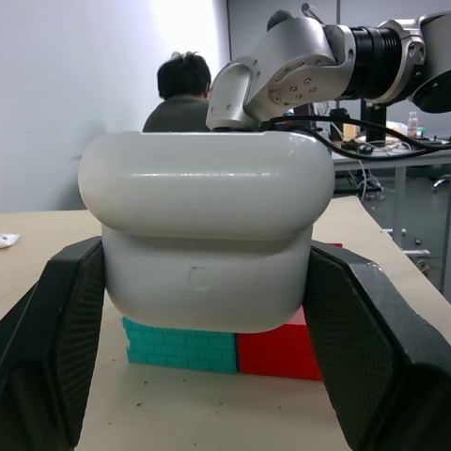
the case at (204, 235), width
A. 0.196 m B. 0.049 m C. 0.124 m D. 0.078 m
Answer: B. 0.049 m
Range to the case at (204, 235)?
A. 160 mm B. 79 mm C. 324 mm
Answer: B. 79 mm
